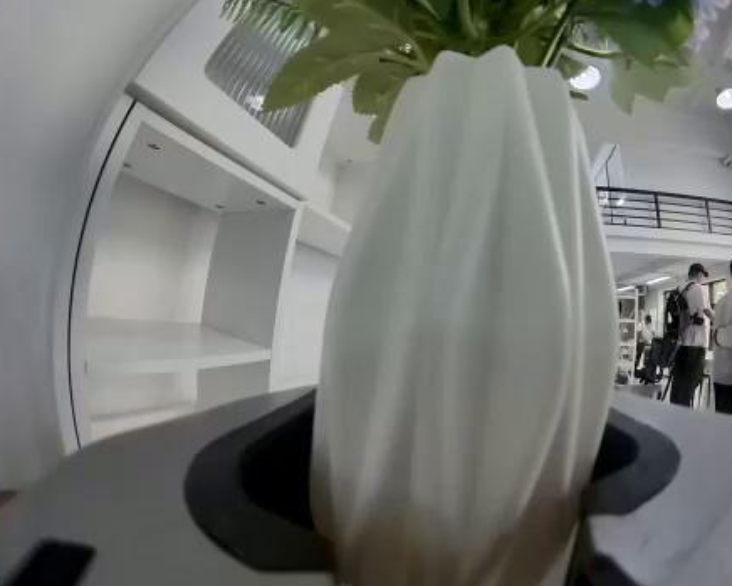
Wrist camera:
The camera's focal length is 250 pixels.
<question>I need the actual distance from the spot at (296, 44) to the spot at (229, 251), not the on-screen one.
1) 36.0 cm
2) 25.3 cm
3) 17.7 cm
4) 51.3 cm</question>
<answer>4) 51.3 cm</answer>
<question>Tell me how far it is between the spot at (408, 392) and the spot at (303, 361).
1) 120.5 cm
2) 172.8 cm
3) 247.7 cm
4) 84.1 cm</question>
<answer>4) 84.1 cm</answer>
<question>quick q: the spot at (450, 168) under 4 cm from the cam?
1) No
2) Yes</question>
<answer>1) No</answer>
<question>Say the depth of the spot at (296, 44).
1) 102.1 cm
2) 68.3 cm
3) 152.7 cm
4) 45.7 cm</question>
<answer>4) 45.7 cm</answer>
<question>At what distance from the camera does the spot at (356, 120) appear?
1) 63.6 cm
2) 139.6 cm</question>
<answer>1) 63.6 cm</answer>
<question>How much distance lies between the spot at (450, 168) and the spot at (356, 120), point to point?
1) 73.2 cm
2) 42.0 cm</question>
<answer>1) 73.2 cm</answer>
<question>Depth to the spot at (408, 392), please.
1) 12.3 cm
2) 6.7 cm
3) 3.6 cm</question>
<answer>2) 6.7 cm</answer>
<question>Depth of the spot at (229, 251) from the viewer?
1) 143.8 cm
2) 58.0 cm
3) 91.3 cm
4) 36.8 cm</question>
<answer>2) 58.0 cm</answer>
